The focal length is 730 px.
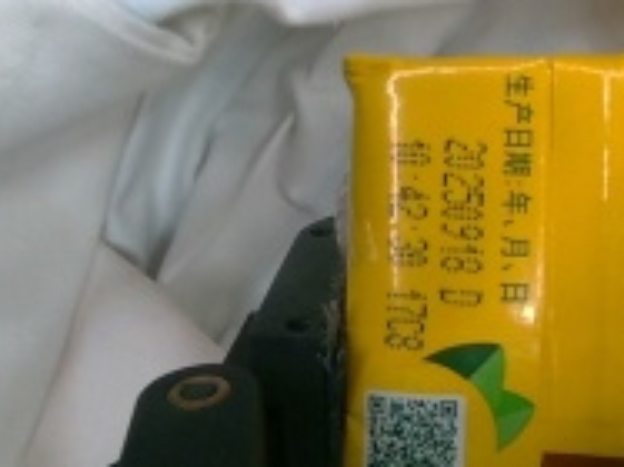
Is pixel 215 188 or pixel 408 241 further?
pixel 215 188

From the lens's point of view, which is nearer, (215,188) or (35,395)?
(35,395)

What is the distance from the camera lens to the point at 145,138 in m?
0.21

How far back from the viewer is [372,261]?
78mm

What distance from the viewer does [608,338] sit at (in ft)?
0.24

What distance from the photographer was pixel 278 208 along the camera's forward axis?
23.7 centimetres

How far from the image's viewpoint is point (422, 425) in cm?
7.7

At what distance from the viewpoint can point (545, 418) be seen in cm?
7.4

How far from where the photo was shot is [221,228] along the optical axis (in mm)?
232

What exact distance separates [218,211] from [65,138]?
0.06 m

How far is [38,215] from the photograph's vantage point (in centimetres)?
19.2

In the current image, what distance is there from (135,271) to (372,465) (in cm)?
14.4

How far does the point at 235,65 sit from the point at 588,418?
0.604 ft

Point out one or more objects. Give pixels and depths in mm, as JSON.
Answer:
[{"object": "yellow drink carton", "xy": [548, 325], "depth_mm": 74}]

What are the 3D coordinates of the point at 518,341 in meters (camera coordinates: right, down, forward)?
(0.022, 0.012, 0.074)

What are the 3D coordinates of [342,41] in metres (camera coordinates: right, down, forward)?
(0.010, -0.058, 0.221)

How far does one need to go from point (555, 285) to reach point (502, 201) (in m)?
0.01

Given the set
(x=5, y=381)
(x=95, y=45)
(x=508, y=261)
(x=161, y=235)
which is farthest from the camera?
(x=161, y=235)
